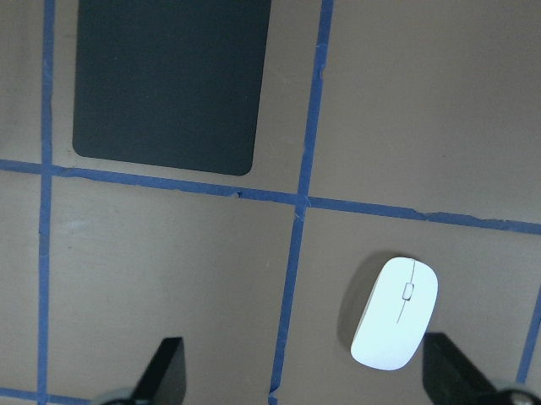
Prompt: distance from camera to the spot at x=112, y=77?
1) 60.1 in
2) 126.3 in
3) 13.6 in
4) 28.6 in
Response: 3

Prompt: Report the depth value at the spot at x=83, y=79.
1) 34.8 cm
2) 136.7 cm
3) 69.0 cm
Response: 1

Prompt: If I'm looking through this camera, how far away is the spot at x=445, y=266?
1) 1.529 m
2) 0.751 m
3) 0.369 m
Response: 3

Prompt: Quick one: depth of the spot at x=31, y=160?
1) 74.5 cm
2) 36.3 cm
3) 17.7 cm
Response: 2

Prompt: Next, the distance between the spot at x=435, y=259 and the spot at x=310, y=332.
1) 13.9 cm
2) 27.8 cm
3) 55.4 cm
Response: 1

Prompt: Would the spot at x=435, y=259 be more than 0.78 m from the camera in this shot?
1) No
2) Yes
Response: 1

